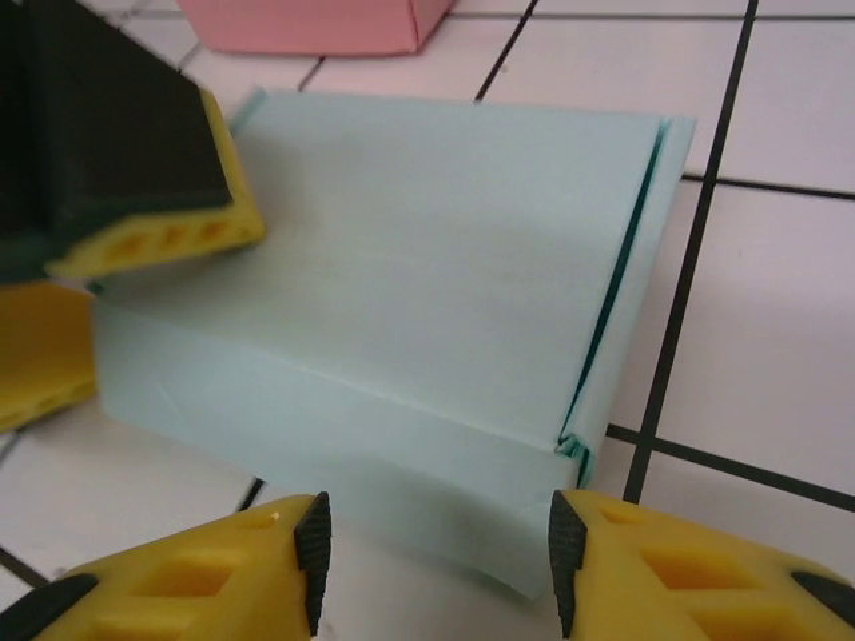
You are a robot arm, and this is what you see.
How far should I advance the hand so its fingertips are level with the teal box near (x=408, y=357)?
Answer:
1.4 in
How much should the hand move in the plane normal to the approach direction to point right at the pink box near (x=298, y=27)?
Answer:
left by 2.8 in; up by 3.5 in
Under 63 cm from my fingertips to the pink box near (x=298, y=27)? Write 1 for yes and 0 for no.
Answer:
1
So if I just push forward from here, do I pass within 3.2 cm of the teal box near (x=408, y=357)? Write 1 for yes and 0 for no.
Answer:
1
